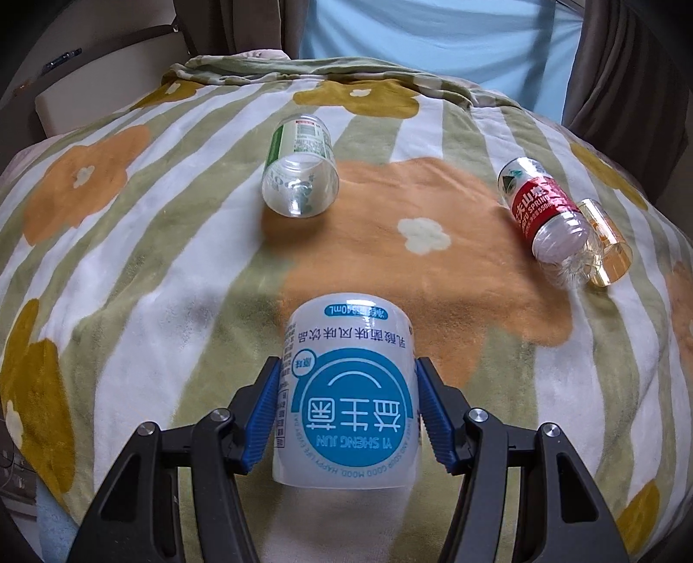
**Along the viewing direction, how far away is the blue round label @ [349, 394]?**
about 8.3 cm

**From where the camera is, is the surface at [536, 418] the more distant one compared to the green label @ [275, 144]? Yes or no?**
no

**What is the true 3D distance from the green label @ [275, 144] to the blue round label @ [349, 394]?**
about 20.4 cm

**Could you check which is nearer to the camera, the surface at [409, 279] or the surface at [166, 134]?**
the surface at [409, 279]

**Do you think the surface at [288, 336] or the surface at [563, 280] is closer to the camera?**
the surface at [288, 336]

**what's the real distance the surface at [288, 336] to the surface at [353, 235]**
about 11.8 cm

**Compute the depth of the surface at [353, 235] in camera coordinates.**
about 20.5 cm

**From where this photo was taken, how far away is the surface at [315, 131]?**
about 20.5 cm

